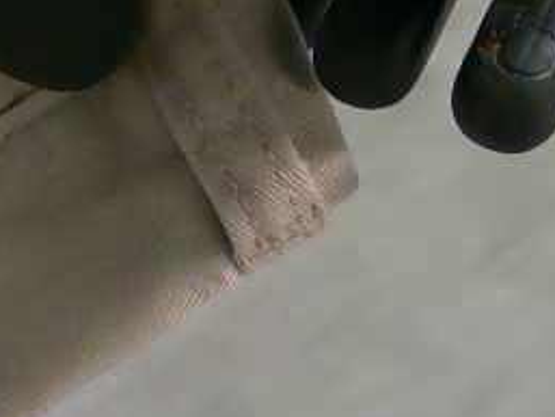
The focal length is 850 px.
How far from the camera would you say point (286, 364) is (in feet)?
1.978

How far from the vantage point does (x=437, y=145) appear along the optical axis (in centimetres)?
58.0

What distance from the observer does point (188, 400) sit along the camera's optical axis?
0.615 meters

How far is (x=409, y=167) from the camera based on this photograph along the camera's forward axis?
584 millimetres

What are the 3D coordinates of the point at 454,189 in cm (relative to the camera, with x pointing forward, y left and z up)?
(58.0, -11.9, 1.4)

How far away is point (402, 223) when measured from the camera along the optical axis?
0.587 m

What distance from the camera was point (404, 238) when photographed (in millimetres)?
587

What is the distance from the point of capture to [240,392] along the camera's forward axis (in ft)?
1.997

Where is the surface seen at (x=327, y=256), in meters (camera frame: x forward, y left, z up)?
(0.595, -0.034, -0.032)

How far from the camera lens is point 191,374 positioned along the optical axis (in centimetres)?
61.4

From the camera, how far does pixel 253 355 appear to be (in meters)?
0.606
